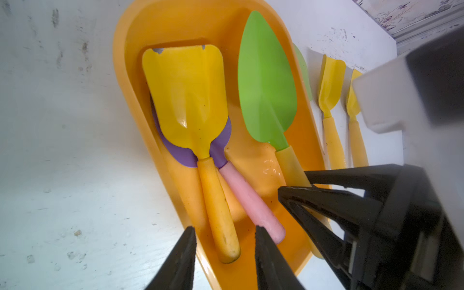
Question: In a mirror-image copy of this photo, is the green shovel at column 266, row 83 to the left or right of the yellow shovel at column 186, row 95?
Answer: left

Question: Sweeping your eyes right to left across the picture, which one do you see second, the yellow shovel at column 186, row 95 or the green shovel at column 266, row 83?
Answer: the yellow shovel

